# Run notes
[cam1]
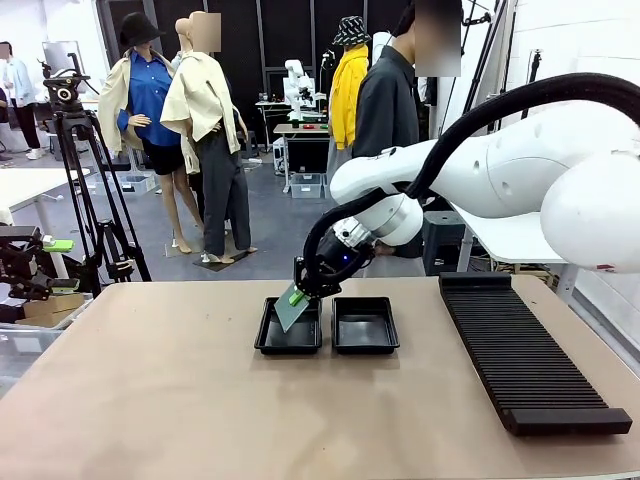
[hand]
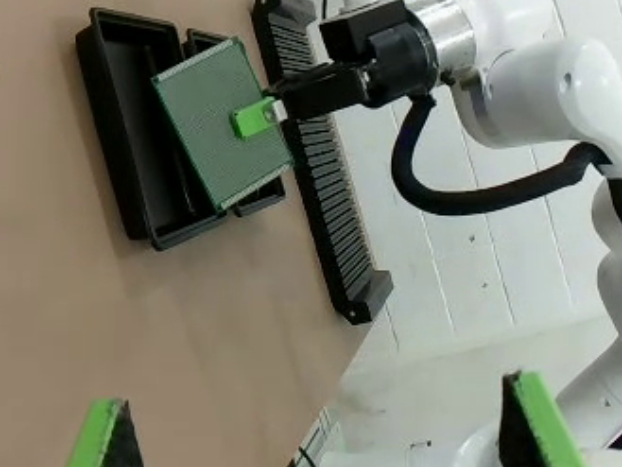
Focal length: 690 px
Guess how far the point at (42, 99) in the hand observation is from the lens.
About 44.4 cm.
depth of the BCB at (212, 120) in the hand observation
About 52.5 cm.
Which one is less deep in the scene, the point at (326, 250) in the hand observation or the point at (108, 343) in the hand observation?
The point at (108, 343) in the hand observation.
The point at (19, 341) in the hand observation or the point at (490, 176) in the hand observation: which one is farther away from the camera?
The point at (490, 176) in the hand observation.
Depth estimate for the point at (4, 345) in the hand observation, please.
About 36.3 cm.
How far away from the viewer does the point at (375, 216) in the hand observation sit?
About 210.5 cm.
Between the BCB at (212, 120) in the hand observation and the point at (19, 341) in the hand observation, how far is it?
About 23.4 cm.
